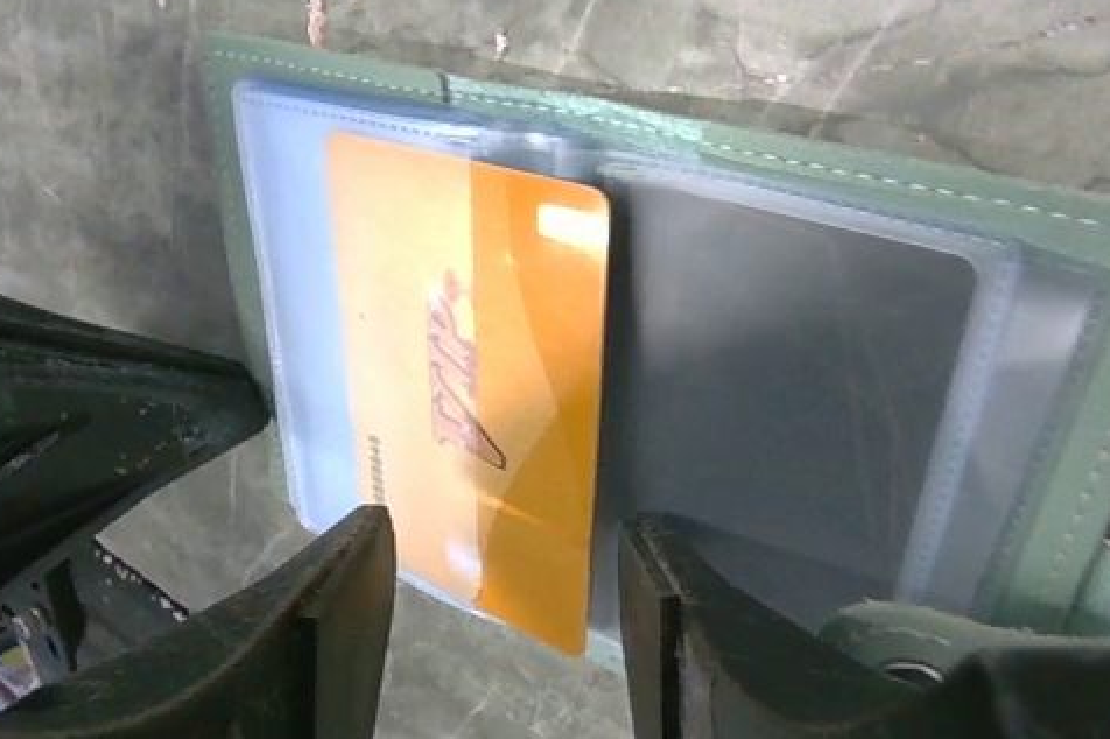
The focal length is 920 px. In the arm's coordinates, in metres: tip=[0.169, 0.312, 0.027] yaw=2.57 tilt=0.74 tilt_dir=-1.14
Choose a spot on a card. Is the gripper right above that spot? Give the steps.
Card: at (469, 259)
Going straight down, the gripper lands at: (554, 495)
Gap right in the image ≈ -0.017 m
Gap up in the image ≈ 0.038 m
Image right, in the arm's axes = (cos(yaw), sin(yaw)) = (cos(2.57), sin(2.57)) = (-0.841, 0.541)
Image up, in the arm's axes = (-sin(yaw), cos(yaw)) = (-0.541, -0.841)
Move = gap right × image right + gap up × image up = -0.017 × (-0.841, 0.541) + 0.038 × (-0.541, -0.841) = (-0.006, -0.041) m
Goal = tip + move = (0.169, 0.312) + (-0.006, -0.041) = (0.163, 0.271) m
Distance to move = √((-0.006)² + (-0.041)²) = 0.041 m
Lined up (within 0.02 m)? 0.041 ≥ 0.02, so no
